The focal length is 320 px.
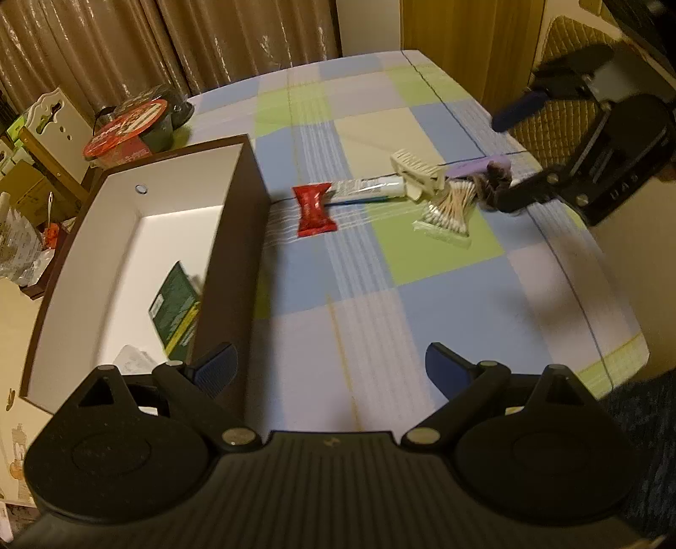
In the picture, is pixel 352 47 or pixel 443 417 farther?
pixel 352 47

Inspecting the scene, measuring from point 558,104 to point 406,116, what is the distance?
1.950 feet

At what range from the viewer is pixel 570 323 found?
0.944 ft

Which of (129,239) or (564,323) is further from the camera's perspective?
(129,239)

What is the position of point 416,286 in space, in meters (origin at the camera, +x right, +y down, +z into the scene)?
(0.093, 0.017, 0.341)

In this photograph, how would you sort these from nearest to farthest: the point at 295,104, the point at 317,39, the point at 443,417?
the point at 443,417
the point at 295,104
the point at 317,39

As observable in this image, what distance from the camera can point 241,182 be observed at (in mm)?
319

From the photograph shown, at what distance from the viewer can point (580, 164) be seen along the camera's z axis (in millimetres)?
125

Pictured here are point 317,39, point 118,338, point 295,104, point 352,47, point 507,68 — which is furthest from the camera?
point 317,39

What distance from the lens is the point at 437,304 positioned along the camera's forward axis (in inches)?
12.86

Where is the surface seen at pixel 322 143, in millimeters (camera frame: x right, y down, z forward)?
(-16, -209, 486)

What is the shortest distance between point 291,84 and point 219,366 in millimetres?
678

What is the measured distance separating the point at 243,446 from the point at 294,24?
5.571 feet

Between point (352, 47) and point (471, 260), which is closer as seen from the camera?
point (471, 260)

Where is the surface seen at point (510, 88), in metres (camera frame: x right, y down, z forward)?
(0.621, -0.637, 0.833)

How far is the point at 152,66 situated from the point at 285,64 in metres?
0.722

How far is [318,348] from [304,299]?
60 millimetres

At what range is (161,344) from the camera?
33.5cm

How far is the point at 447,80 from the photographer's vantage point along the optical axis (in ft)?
1.873

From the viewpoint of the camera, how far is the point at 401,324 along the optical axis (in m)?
0.321

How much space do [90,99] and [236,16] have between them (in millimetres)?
897

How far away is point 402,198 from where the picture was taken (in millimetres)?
409

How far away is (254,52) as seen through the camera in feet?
4.288
